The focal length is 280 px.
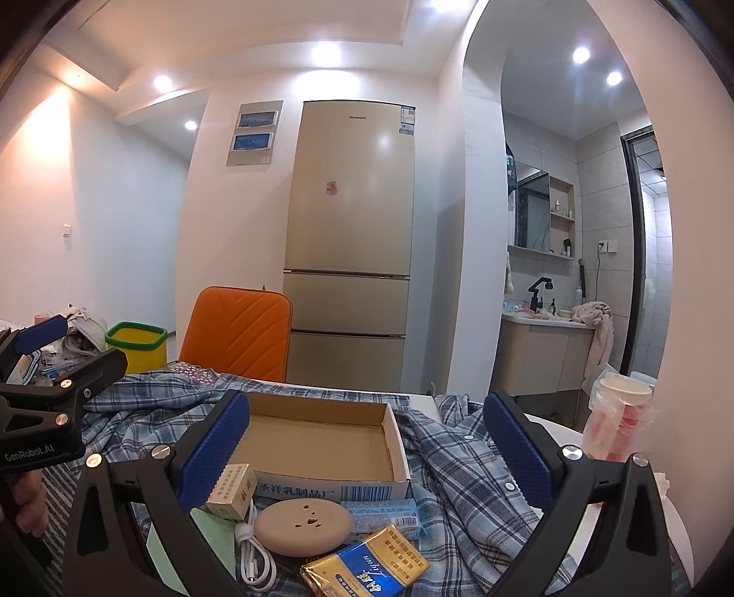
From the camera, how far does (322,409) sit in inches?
16.13

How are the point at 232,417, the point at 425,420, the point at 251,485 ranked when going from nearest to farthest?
1. the point at 232,417
2. the point at 251,485
3. the point at 425,420

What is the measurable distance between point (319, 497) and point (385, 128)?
1297mm

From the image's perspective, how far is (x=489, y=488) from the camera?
22.1 cm

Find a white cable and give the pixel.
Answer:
(253, 551)

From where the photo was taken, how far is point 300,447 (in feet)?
1.11

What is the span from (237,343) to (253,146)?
1489mm

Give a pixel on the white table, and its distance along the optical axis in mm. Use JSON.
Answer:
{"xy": [564, 430], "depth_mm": 381}

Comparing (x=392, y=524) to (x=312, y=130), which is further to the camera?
(x=312, y=130)

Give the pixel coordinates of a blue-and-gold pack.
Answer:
(367, 570)

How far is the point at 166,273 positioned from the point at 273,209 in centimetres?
230.6

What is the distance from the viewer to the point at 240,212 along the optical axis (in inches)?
61.56

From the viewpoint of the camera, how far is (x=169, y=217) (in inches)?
107.22

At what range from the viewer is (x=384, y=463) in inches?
12.54

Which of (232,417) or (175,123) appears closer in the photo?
(232,417)

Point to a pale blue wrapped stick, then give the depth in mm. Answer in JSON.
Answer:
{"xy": [381, 515], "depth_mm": 204}

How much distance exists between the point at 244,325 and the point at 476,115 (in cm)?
144.6

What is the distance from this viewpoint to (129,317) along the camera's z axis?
7.411ft

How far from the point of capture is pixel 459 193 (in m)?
1.26

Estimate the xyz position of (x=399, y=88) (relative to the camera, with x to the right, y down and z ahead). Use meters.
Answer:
(0.228, -1.515, 1.491)

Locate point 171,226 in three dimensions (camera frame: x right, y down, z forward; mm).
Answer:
(-2430, -1037, 2797)
